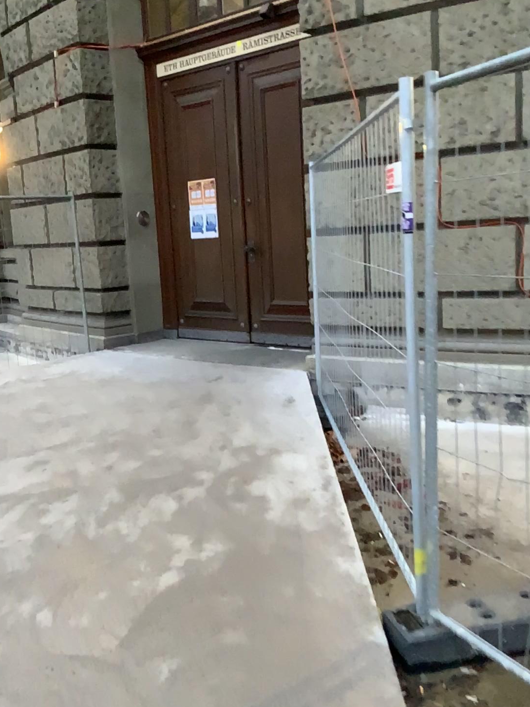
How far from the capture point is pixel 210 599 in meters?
2.98

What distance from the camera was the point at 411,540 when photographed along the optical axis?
2812 mm

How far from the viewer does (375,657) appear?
8.50 feet

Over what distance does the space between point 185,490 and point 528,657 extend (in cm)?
193

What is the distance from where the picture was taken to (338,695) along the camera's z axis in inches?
94.9

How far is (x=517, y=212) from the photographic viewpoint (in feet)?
7.21

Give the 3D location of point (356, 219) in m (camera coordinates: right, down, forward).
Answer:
(0.41, -0.59, 3.44)

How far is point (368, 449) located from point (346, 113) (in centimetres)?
156

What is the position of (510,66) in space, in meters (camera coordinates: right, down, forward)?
(0.68, -0.79, 2.15)

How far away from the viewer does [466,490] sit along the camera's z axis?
403 centimetres

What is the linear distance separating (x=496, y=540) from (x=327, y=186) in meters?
1.83

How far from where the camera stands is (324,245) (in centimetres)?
385

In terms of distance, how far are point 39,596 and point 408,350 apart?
68.6 inches

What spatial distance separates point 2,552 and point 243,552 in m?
1.09

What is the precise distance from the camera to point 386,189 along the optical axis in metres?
3.03

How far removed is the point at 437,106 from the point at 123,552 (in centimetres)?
223

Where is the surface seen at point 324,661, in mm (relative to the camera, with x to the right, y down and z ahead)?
(194, 1015, 2574)

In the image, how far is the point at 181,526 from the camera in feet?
12.0
